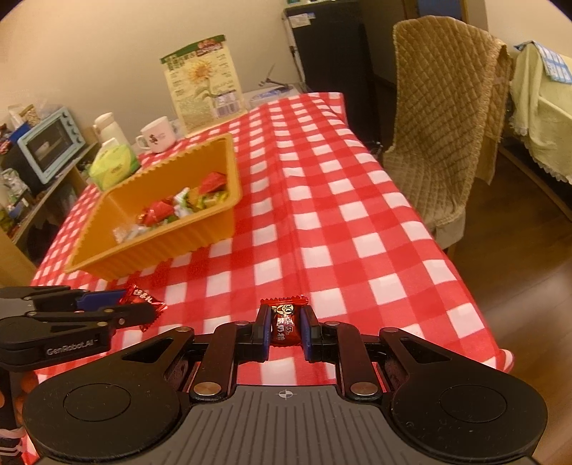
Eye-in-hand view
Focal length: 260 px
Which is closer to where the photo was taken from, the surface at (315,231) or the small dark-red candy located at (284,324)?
The small dark-red candy located at (284,324).
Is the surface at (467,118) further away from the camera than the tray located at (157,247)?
Yes.
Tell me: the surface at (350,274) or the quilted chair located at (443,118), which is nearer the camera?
The surface at (350,274).
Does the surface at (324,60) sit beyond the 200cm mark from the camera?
No.
